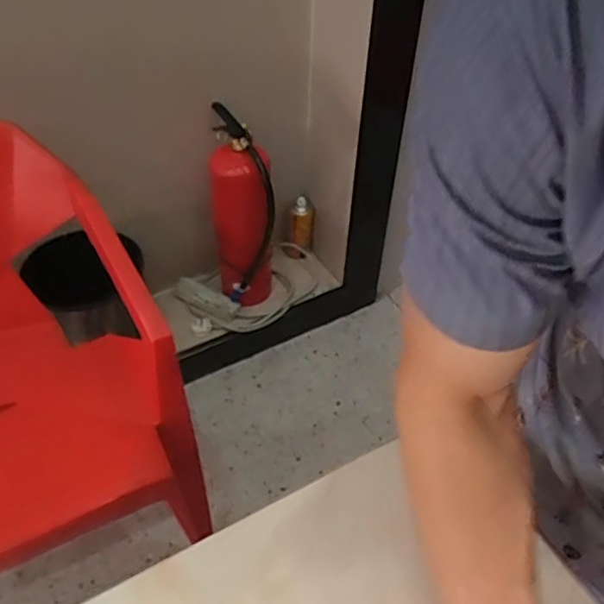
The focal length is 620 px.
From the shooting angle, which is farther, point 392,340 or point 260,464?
point 392,340

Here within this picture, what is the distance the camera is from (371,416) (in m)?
1.493

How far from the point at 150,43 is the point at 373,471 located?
858mm

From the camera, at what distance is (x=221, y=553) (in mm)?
509

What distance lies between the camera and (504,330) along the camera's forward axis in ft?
1.102

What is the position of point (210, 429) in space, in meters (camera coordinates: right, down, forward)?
(-0.213, 0.298, 1.456)

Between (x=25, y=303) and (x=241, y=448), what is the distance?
0.585 metres

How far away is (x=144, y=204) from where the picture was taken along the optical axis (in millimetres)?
1421

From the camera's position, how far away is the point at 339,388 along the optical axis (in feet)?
5.120

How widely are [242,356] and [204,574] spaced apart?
108.9 cm

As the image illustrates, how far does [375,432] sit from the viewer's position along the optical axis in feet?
4.813

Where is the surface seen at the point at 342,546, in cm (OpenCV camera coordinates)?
(3.3, 20.1, 51.0)

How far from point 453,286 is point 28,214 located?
2.865ft

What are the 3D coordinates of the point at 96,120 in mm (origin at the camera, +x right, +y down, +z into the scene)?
(-359, -317, 1083)

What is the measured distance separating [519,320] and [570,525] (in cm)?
38.9

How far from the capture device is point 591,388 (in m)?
0.535

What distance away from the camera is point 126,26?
0.971 metres

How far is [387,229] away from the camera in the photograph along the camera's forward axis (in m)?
1.637

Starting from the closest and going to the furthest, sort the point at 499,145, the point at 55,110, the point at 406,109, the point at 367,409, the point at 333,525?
the point at 499,145, the point at 333,525, the point at 55,110, the point at 406,109, the point at 367,409

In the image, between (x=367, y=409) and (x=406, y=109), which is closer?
(x=406, y=109)

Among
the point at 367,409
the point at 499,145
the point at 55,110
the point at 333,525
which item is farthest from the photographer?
the point at 367,409

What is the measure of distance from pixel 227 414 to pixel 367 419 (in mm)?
336
